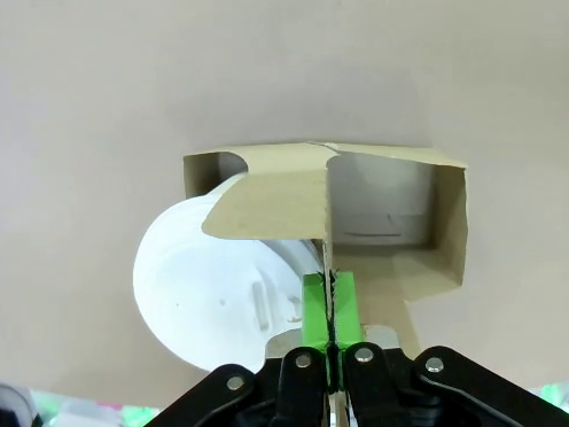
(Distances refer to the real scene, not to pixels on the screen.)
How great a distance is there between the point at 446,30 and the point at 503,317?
26.9 cm

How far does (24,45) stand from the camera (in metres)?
0.334

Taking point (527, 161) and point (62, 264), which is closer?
point (527, 161)

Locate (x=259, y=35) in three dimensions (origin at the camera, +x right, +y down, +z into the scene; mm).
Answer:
(-21, -146, 319)

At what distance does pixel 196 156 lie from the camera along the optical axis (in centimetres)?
33.5

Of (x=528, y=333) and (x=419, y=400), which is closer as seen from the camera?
(x=419, y=400)

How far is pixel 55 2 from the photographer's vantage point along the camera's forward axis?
324mm

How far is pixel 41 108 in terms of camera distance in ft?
1.135

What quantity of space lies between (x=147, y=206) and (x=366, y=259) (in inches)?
7.65

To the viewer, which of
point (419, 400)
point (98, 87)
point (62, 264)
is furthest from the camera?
point (62, 264)

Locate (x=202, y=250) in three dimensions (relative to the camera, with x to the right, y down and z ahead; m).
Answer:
(-0.037, 0.017, 0.187)

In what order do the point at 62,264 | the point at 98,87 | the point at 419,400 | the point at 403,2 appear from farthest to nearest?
the point at 62,264 → the point at 98,87 → the point at 403,2 → the point at 419,400

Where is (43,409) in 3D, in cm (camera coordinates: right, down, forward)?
(-41.9, 33.8, 57.8)

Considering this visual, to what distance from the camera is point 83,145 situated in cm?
35.0

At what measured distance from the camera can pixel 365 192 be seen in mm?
339

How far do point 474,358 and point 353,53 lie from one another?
0.308 metres

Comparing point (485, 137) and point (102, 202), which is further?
point (102, 202)

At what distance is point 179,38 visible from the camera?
325mm

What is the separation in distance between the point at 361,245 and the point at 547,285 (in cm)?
19.4

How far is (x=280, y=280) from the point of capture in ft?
0.591

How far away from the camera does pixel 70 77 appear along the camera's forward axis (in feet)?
1.109

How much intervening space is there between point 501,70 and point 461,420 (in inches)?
12.43

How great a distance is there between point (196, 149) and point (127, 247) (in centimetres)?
11.3
